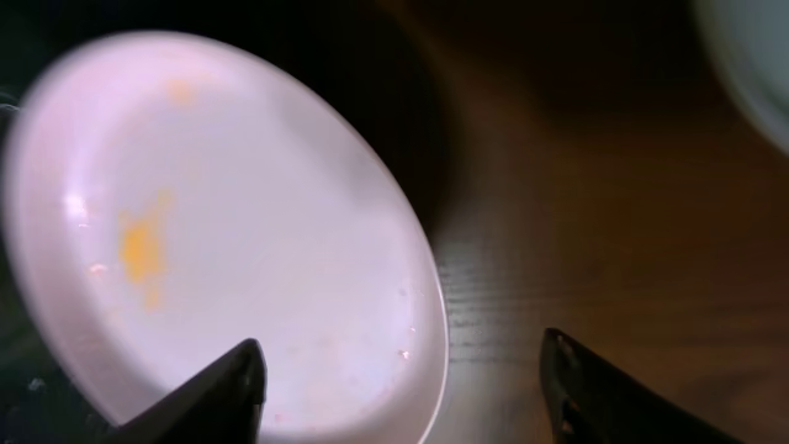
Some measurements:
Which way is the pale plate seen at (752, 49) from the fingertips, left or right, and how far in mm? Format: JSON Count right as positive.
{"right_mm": 112}

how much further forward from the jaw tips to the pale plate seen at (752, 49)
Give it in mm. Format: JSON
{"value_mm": 63}

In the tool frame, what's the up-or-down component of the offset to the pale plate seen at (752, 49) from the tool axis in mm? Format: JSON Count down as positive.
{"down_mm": -68}

